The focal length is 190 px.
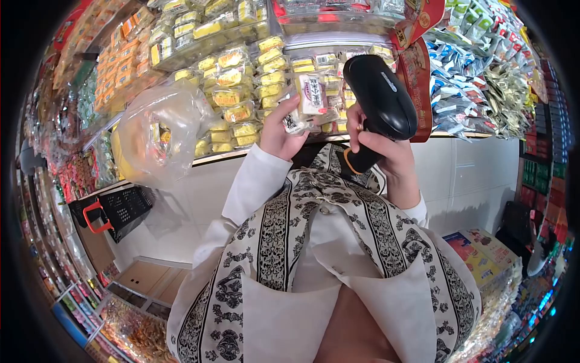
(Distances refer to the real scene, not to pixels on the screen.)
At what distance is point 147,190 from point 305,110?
2.12 meters

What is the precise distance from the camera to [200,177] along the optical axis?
1.26 meters

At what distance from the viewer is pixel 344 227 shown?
0.21 meters

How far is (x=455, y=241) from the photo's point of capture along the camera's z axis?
0.91 m

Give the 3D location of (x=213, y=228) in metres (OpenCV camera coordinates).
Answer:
(-0.155, 0.074, 0.321)

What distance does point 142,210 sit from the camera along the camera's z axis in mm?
1422

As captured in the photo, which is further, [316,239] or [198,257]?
[198,257]

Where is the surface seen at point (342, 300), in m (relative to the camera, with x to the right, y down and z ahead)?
(0.046, 0.108, 0.154)

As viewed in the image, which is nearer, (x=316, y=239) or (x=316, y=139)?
(x=316, y=239)

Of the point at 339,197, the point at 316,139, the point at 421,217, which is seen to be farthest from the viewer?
the point at 316,139

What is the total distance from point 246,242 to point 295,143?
17.2 cm

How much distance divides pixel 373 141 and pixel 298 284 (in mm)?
164

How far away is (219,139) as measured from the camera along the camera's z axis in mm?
414

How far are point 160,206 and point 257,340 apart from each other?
197.4 centimetres

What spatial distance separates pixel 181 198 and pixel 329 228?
1.58 meters

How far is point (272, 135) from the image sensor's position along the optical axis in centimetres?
26.5

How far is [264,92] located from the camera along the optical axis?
36.7 cm

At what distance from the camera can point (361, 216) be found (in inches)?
8.11

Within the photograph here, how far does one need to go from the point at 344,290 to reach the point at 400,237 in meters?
0.10

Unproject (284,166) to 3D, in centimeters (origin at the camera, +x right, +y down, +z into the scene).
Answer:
(-1.8, -3.8, 30.6)

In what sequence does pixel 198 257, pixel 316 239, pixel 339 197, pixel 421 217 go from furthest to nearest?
1. pixel 198 257
2. pixel 421 217
3. pixel 339 197
4. pixel 316 239

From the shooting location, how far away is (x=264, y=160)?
29.1cm
